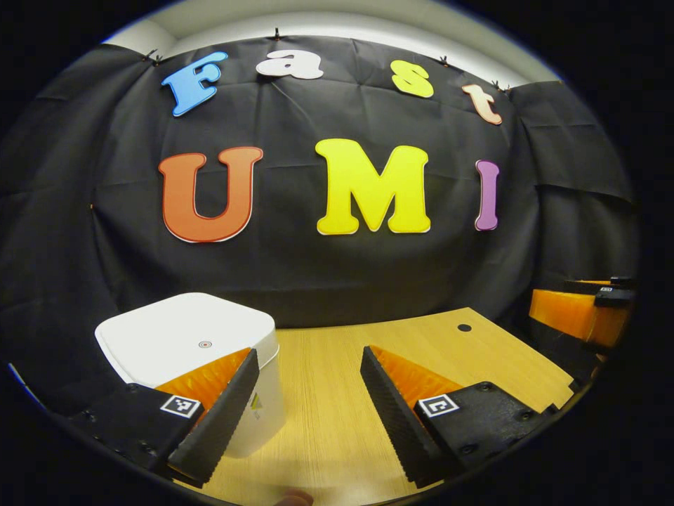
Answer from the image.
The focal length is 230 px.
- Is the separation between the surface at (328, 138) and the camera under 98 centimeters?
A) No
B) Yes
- B) Yes
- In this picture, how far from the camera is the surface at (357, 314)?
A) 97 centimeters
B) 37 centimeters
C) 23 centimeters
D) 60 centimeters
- D) 60 centimeters
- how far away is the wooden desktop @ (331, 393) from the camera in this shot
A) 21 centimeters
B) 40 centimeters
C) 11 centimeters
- B) 40 centimeters
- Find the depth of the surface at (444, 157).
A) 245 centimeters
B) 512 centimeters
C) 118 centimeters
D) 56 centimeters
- D) 56 centimeters
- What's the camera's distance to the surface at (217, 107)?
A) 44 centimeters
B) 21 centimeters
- A) 44 centimeters
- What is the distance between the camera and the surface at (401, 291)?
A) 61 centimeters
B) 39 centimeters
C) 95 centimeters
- A) 61 centimeters
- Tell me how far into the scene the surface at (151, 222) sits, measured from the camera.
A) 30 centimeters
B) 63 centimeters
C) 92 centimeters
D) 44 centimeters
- D) 44 centimeters
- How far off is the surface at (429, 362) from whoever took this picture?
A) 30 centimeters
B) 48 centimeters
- B) 48 centimeters
